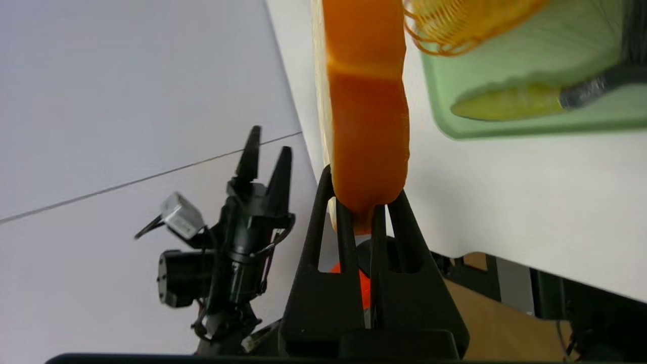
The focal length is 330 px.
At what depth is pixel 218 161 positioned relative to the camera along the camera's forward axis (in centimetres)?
68.8

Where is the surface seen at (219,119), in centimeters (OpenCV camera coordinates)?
(-22.3, -13.5, 68.1)

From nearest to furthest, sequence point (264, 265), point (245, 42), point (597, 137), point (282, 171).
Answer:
point (597, 137) → point (282, 171) → point (264, 265) → point (245, 42)

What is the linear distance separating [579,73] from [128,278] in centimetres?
73.8

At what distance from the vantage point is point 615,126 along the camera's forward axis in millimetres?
238

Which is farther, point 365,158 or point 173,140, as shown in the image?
point 173,140

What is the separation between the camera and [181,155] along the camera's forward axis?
0.654m

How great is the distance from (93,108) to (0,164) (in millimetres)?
161

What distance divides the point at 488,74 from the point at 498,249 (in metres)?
0.192

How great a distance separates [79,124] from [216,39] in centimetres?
29.8

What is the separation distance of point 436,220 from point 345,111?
39.3 centimetres

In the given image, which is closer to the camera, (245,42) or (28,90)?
(28,90)

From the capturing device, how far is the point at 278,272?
0.766m

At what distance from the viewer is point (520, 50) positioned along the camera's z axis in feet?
0.917

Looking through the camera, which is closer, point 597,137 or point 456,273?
point 597,137

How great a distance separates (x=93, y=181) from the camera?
0.588m

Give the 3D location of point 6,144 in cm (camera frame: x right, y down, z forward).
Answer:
(-51.8, -6.5, 52.7)

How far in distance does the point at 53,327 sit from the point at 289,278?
448mm

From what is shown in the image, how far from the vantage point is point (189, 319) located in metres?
0.684

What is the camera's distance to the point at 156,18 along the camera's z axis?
0.610m

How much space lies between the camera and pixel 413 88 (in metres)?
0.405

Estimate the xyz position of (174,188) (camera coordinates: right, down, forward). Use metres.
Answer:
(-0.302, 0.008, 0.652)

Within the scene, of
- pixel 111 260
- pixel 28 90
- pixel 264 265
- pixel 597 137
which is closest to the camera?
pixel 597 137
